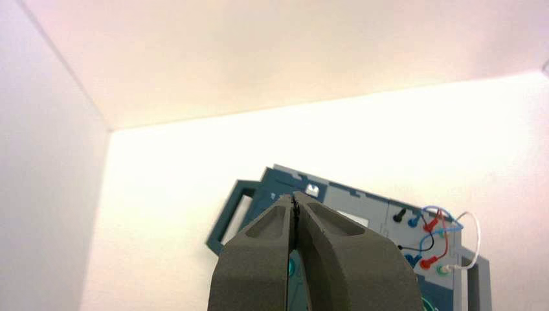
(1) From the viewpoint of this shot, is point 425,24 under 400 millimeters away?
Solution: No
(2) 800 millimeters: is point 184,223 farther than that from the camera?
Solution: No
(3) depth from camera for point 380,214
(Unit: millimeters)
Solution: Somewhere near 434 millimeters.
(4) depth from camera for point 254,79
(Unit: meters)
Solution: Its depth is about 0.606 meters.
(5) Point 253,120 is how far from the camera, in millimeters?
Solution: Somewhere near 651 millimeters.
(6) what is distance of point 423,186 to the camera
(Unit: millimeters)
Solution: Roughly 553 millimeters from the viewpoint.
